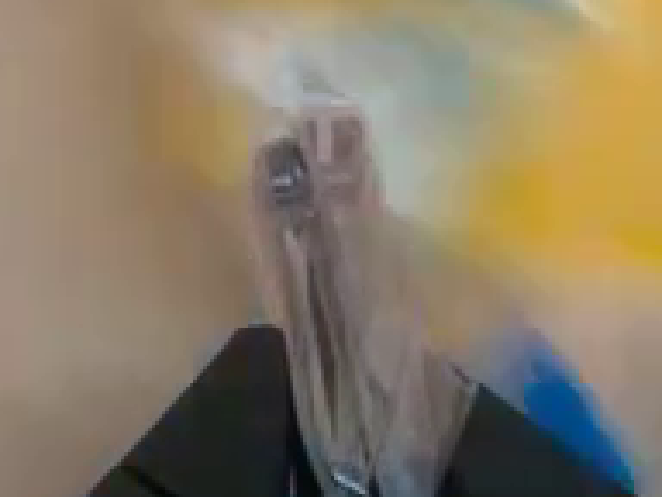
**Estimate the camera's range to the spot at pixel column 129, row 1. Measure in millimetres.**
261

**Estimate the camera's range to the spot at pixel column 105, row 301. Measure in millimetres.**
250

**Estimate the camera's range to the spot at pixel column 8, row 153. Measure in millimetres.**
240

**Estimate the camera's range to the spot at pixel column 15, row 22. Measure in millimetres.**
243

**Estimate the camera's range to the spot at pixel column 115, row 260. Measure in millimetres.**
252

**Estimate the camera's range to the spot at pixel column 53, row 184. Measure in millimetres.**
245

